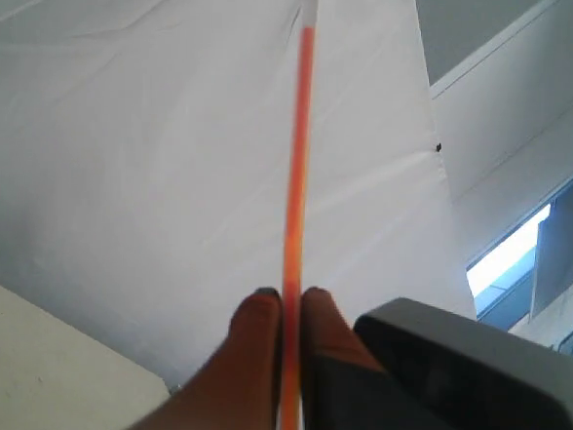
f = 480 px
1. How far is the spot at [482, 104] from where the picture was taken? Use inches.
44.4 in
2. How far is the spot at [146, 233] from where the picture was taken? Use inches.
24.8 in
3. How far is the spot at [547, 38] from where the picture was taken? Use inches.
45.5 in
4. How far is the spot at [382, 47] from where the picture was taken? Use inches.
27.0 in
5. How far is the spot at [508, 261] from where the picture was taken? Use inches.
70.6 in
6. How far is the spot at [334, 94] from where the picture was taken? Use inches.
26.6 in
